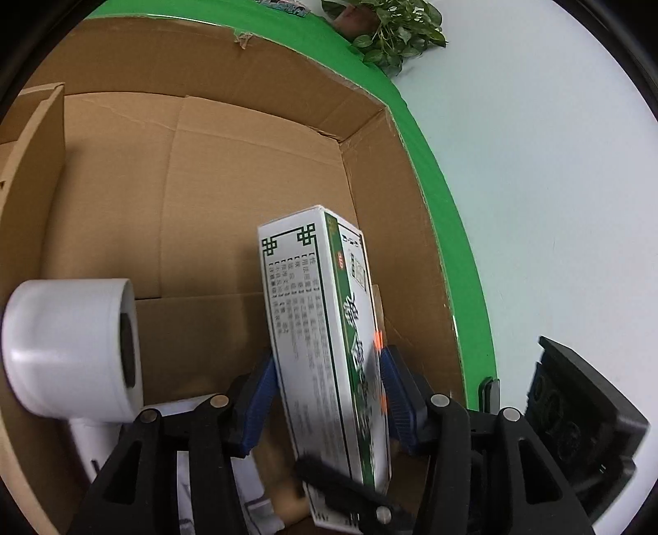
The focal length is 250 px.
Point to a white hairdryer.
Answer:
(69, 345)

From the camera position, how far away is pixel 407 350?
202 millimetres

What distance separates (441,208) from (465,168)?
0.191 m

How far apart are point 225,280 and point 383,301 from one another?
134mm

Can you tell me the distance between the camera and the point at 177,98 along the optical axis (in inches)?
5.36

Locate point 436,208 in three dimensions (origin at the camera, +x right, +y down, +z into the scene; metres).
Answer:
(0.197, -0.140, 0.423)

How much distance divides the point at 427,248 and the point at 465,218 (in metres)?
0.450

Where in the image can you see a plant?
[394,29]

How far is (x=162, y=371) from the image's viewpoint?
10.8cm

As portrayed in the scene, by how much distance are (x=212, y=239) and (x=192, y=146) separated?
0.254 ft

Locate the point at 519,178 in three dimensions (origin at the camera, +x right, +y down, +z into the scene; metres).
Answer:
(0.431, -0.240, 0.415)

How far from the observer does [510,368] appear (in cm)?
46.8

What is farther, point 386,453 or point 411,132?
point 411,132

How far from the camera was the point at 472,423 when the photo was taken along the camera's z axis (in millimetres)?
71

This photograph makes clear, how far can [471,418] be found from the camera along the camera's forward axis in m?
0.073

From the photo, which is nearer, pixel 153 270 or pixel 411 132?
pixel 153 270

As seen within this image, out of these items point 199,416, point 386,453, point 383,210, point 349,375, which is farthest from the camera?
point 383,210

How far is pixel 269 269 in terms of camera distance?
111mm

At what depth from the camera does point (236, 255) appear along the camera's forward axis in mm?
153
